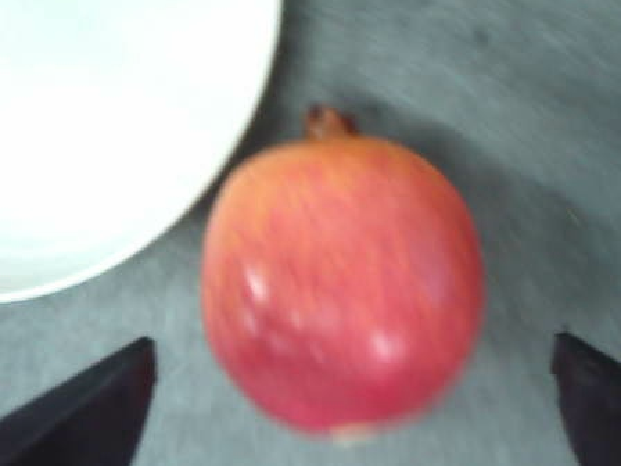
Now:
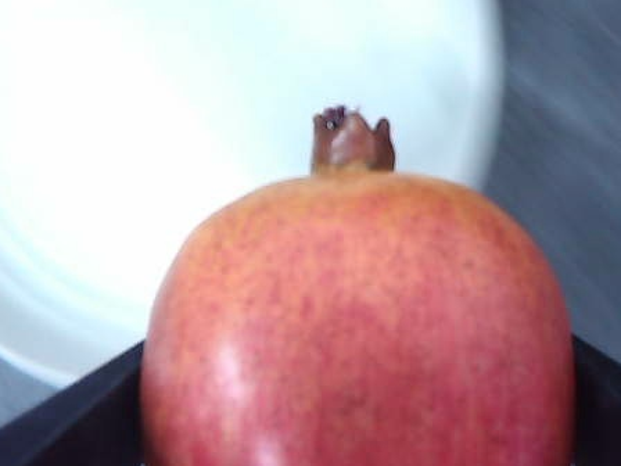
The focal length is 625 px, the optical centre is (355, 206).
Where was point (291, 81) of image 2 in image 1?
[129, 9]
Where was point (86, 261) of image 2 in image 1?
out of view
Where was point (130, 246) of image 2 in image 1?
[17, 189]
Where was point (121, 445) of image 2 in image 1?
on the gripper
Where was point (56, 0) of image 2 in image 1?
out of view
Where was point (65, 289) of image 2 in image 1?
out of view
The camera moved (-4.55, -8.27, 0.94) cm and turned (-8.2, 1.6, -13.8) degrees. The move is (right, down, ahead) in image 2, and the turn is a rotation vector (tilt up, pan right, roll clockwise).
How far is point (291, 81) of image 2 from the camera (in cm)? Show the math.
Same point in image 1: (129, 9)
Lens distortion: small
Without the rotation = (129, 9) rotated by (8.2, -1.6, 13.8) degrees = (163, -152)
Parallax in y = -152 - 81 = -233 px
Pixels from centre = -152 - 206 = -358 px
Depth = (focal length * move down - pixels from centre * move ahead) / parallax = (625 * (-8.27) - (-358) * 0.94) / (-233) = (-5168.75 - (-336.52)) / (-233) = -4832.23 / (-233) = 20.7 cm
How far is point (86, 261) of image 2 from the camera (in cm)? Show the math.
Same point in image 1: out of view, so can't triangulate
Depth: about 21.5 cm
